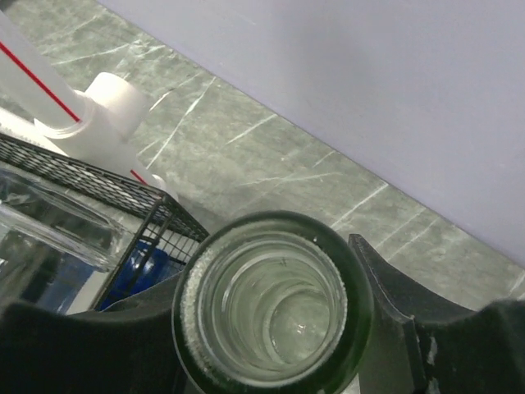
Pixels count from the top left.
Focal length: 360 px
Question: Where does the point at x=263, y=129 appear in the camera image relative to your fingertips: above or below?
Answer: above

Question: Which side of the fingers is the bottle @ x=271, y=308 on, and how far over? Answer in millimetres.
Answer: 4 mm to the left

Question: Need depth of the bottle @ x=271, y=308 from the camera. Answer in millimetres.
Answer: 83 mm

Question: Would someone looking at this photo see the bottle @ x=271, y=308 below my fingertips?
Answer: yes

